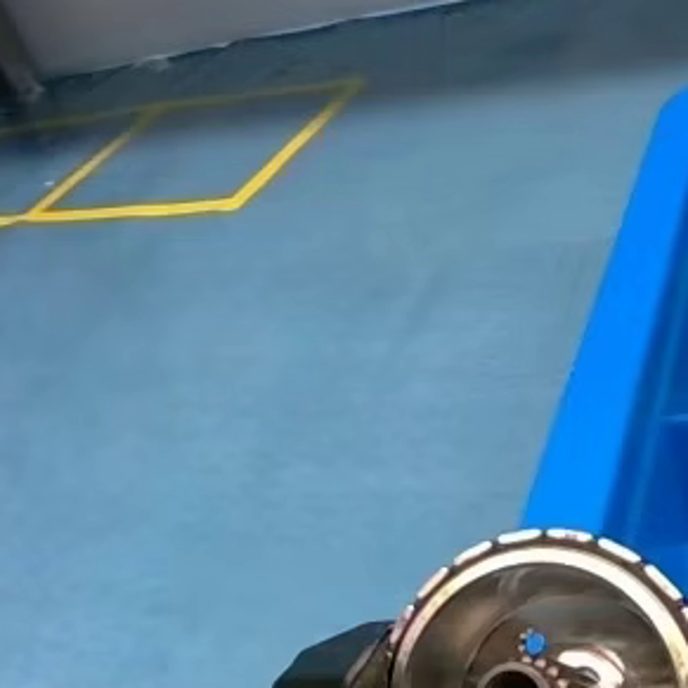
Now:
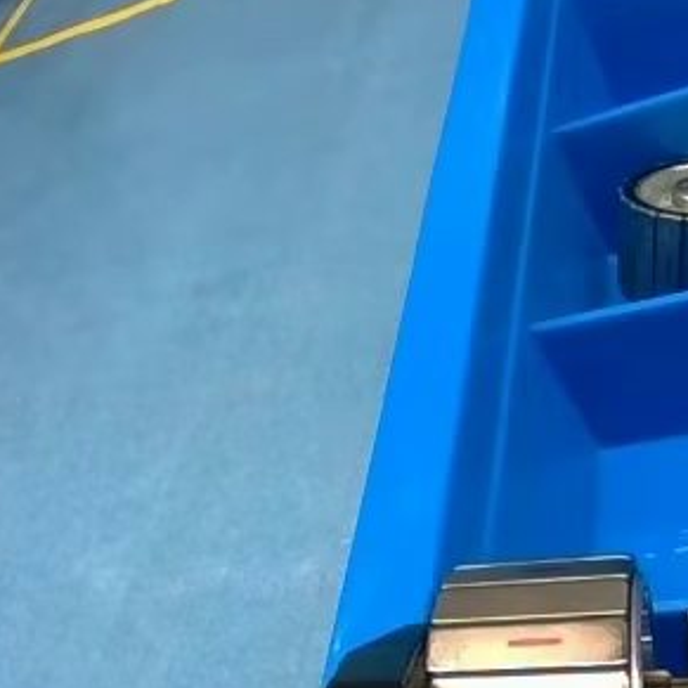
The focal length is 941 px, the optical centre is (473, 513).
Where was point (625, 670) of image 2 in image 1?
moved
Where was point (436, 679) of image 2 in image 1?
on the gripper
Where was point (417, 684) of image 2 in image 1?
on the gripper
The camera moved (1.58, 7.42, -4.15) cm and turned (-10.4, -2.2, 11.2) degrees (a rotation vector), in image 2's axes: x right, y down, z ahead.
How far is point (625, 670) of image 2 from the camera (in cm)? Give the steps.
In image 1: it moved, so can't triangulate
Depth: about 9.1 cm
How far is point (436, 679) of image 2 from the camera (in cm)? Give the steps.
In image 1: it moves with the camera, so can't triangulate
Depth: about 9.4 cm
